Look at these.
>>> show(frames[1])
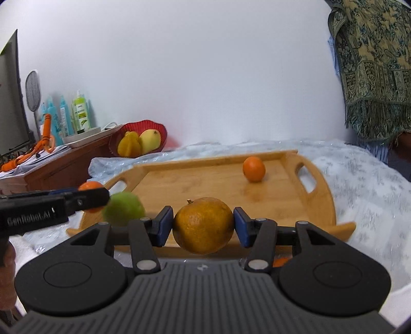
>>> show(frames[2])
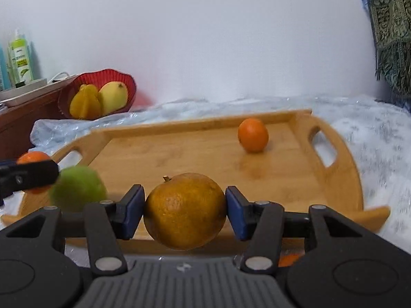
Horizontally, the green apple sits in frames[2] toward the left.
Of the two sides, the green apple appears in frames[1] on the left.
